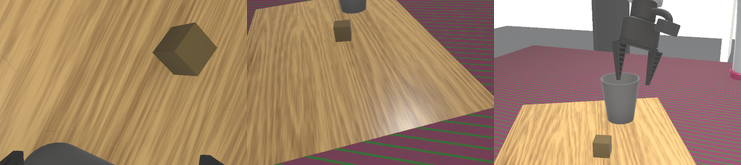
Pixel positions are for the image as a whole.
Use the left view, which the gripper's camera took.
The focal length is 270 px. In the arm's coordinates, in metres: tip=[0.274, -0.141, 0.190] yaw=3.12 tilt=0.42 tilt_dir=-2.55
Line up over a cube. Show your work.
Cube: at (185, 50)
Spot straight below the gripper: (55, 116)
Gap right in the image ≈ 0.093 m
Gap up in the image ≈ 0.052 m
Image right, in the arm's axes = (cos(yaw), sin(yaw)) = (cos(3.12), sin(3.12)) = (-1.000, 0.022)
Image up, in the arm's axes = (-sin(yaw), cos(yaw)) = (-0.022, -1.000)
Move = gap right × image right + gap up × image up = 0.093 × (-1.000, 0.022) + 0.052 × (-0.022, -1.000) = (-0.094, -0.050) m
New position = tip + move = (0.274, -0.141) + (-0.094, -0.050) = (0.180, -0.191) m
Length of the move = √((-0.094)² + (-0.050)²) = 0.106 m
Already lined up (within 0.02 m)? 0.106 ≥ 0.02, so no
